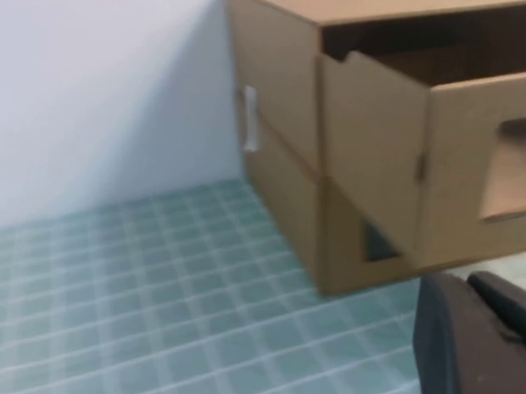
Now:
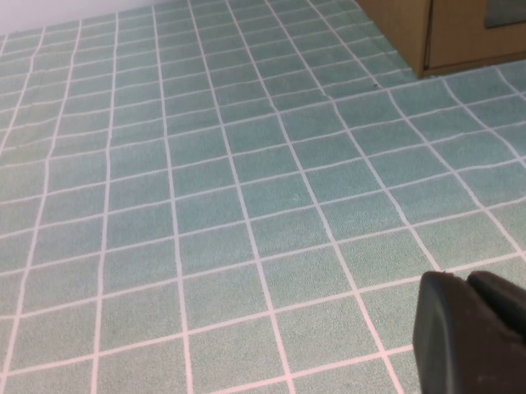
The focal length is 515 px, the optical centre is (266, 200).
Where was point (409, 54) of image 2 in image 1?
[312, 277]
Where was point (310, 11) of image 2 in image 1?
[228, 222]
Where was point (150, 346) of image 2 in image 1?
out of view
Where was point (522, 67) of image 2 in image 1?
[400, 289]
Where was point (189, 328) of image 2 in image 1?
out of view
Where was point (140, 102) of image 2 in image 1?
[78, 327]
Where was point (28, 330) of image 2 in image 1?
out of view
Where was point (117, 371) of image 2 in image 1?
out of view
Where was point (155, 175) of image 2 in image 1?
out of view
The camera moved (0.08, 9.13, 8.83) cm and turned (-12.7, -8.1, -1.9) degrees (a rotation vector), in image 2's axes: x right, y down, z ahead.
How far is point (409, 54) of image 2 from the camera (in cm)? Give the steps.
Same point in image 1: (312, 277)
Lens distortion: small
With the camera's turn undone = (312, 277) rotated by (12.7, 8.1, 1.9) degrees = (386, 165)
Disparity in y = 165 - 54 = 111 px
Pixels from centre = 165 - 200 = -35 px
Depth = (focal length * move down - pixels from centre * move ahead) / disparity = (515 * 9.13 - (-35) * 8.83) / 111 = (4701.95 - (-309.05)) / 111 = 5011 / 111 = 45.1 cm
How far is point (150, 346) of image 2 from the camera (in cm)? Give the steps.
Same point in image 1: out of view, so can't triangulate
Estimated depth ≈ 26.6 cm
